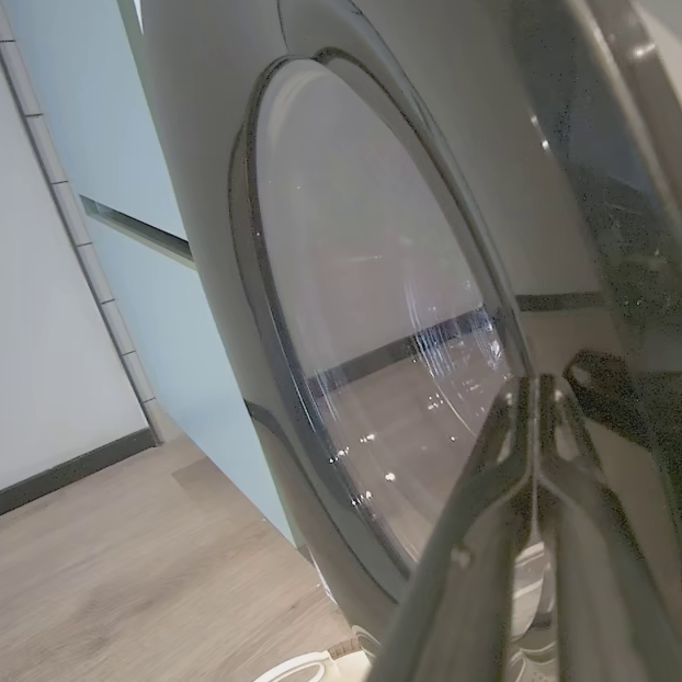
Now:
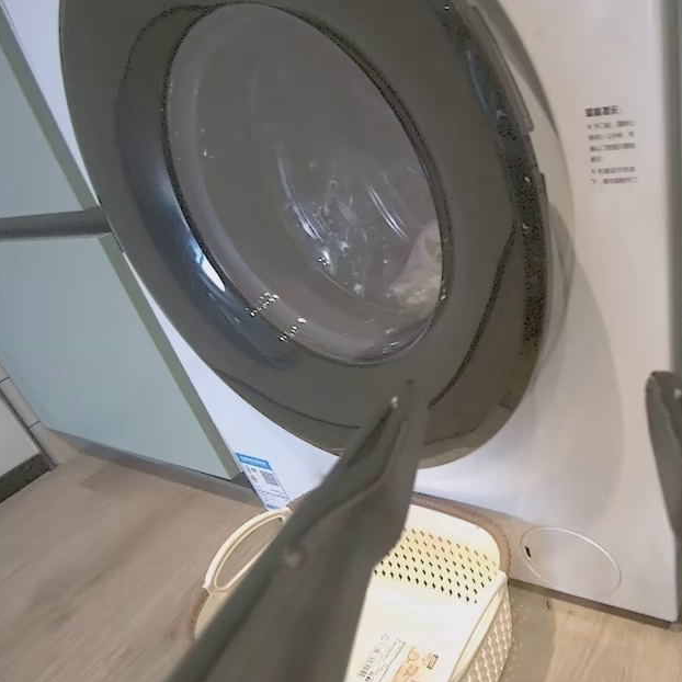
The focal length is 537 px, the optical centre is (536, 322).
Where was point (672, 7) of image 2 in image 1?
out of view
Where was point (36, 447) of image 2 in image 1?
[146, 422]
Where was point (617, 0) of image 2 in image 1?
out of view
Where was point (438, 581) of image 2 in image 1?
out of view
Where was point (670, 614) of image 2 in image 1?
out of view
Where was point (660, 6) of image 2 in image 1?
out of view
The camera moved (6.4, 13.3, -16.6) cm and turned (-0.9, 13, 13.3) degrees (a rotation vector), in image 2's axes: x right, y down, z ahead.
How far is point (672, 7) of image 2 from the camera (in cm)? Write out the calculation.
Same point in image 1: out of view, so can't triangulate
Depth ≈ 27.9 cm
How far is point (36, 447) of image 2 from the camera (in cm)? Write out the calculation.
Same point in image 1: (146, 422)
Lens distortion: too large to triangulate
Depth ≈ 104.8 cm
